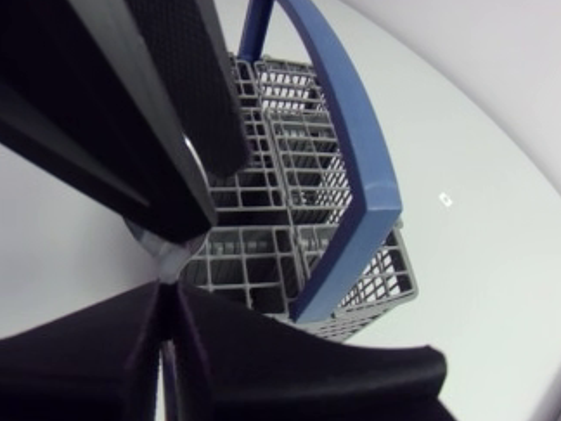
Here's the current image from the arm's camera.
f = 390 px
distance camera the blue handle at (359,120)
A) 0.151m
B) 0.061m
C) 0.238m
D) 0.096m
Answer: A)
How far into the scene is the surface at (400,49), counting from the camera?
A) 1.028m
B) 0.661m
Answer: B)
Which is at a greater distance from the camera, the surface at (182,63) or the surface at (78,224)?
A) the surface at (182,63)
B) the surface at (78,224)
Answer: B)
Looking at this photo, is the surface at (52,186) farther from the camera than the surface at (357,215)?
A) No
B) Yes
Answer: B)
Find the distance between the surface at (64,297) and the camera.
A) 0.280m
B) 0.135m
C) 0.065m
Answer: A)
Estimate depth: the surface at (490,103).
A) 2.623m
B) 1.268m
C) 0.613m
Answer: C)
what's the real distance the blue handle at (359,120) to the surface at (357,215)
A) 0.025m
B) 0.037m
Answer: B)
